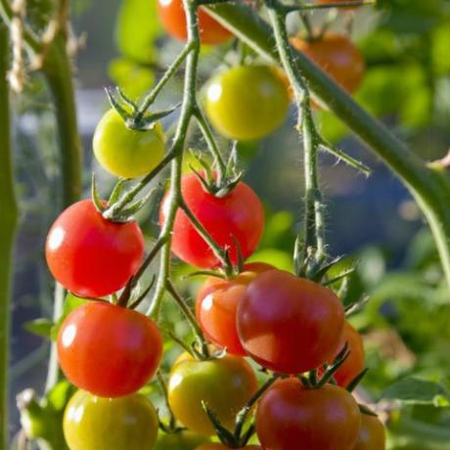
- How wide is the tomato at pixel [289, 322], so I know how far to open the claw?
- 1.2 inches.
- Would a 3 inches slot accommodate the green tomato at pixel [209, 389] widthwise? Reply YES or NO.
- YES.
